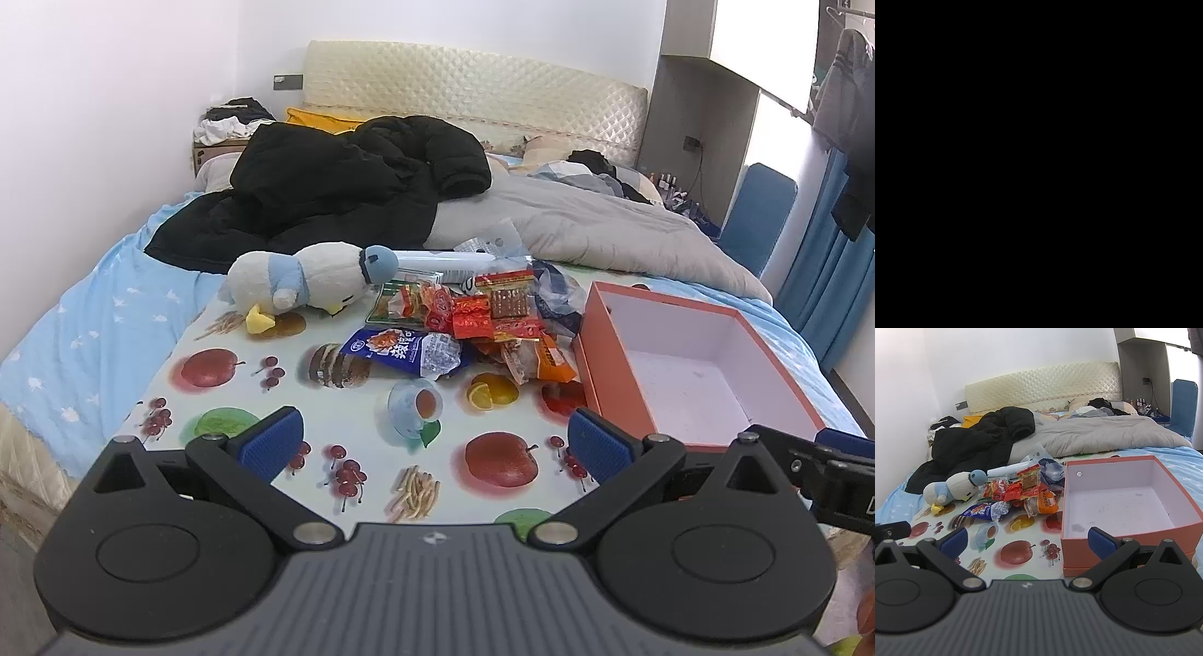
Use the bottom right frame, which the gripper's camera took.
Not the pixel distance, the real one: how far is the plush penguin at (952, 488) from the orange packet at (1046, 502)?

about 35.4 cm

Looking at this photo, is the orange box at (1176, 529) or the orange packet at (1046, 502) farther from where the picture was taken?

the orange packet

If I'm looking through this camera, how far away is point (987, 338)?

about 155.1 cm

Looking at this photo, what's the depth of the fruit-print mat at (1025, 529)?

about 51.8 cm

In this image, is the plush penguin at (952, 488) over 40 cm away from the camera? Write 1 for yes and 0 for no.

1

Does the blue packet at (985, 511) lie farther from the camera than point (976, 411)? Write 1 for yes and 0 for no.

0

